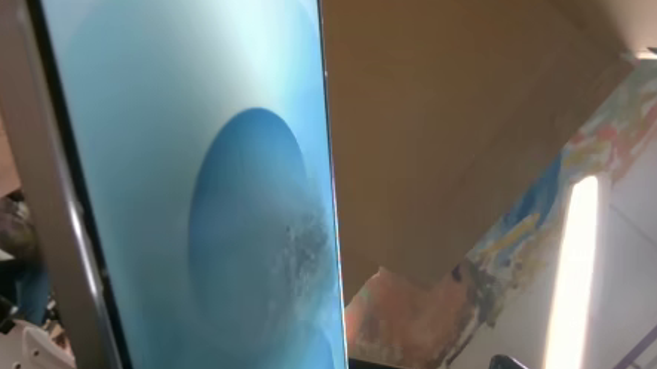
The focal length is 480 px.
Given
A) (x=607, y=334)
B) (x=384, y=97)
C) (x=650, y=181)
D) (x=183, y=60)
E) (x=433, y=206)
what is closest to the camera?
(x=183, y=60)

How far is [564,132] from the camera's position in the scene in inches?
38.38

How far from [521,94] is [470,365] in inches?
90.05

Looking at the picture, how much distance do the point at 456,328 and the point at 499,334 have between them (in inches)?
11.49

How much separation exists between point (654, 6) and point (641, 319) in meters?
2.000

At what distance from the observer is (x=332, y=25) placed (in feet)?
2.946

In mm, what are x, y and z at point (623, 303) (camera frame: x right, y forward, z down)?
(1367, 2173, 550)

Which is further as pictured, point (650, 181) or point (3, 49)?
point (650, 181)

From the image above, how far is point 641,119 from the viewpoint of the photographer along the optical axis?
199.2 centimetres

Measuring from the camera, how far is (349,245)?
105.6 centimetres

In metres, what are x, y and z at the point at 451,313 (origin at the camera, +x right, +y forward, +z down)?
(0.758, 2.919, 0.798)

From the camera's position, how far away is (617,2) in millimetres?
753

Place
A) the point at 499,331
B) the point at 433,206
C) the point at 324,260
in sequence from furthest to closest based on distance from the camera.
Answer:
the point at 499,331
the point at 433,206
the point at 324,260

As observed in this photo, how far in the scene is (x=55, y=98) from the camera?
0.053 meters

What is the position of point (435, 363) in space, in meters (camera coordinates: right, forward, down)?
(0.677, 2.988, 1.142)

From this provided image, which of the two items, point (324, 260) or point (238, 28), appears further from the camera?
point (324, 260)

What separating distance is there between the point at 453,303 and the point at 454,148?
7.026 feet

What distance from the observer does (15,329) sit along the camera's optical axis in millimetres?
471

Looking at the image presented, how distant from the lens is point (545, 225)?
2485 millimetres

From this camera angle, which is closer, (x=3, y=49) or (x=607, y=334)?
(x=3, y=49)

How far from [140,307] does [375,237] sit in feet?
3.287

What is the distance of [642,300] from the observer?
85.41 inches

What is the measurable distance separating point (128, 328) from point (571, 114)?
1045 millimetres
